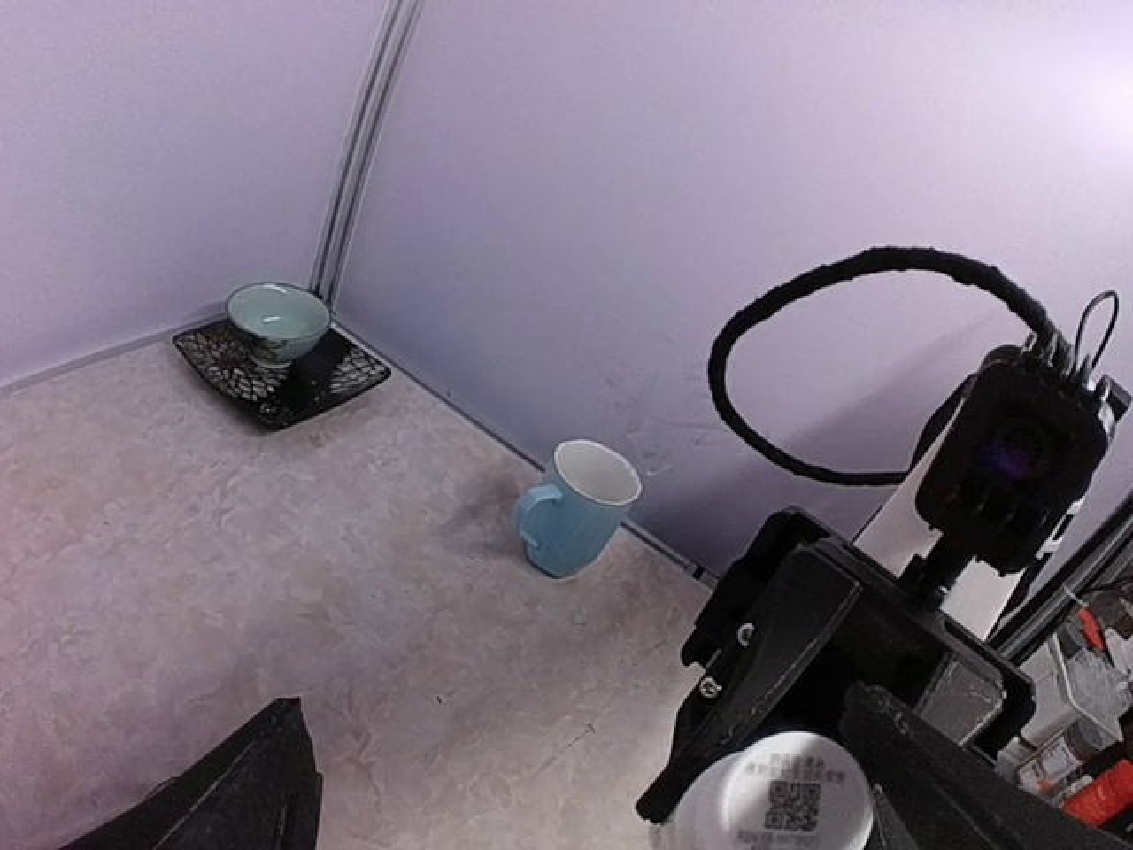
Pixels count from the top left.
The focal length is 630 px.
Would a block dropped immediately to the image-left of the pale blue ceramic mug near 572,512 crowd the space between the pale blue ceramic mug near 572,512 and the white cap near 797,788? no
If this scene were split into depth-ordered layers for compositing, would the layer for the white cap near 797,788 sit above the layer for the pale blue ceramic mug near 572,512? yes
If this photo were flipped left-to-right, would the white cap near 797,788 appear to the left or right of the pale blue ceramic mug near 572,512? left
With focus locked on the pale blue ceramic mug near 572,512, does the white cap near 797,788 sit behind the focus or in front of the focus? in front of the focus
